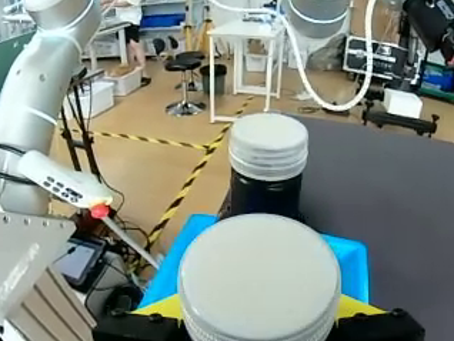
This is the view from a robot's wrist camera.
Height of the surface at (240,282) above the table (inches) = 8
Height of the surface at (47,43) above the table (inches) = 9
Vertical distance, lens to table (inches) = 11
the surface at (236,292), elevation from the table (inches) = 8
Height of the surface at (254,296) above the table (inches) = 8
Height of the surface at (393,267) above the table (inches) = 0
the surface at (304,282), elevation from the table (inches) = 8
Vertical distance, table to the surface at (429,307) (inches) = 0
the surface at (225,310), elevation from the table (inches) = 8
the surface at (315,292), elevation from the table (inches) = 8
